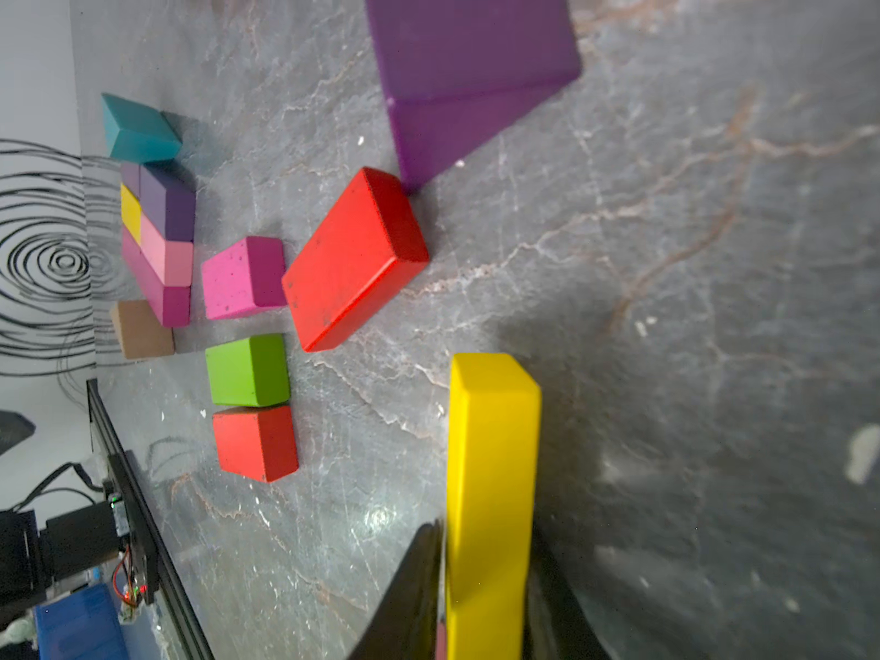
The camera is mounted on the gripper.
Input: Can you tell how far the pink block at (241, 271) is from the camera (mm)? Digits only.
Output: 159
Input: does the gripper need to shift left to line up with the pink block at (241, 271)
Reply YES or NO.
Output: YES.
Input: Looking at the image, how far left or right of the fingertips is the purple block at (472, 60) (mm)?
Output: left: 2
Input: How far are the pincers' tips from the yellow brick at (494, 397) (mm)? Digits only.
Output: 49
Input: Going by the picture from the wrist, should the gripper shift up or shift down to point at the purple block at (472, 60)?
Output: up
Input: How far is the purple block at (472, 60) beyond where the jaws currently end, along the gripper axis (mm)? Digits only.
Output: 30
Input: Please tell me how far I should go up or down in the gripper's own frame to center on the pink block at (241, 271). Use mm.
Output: up: 37
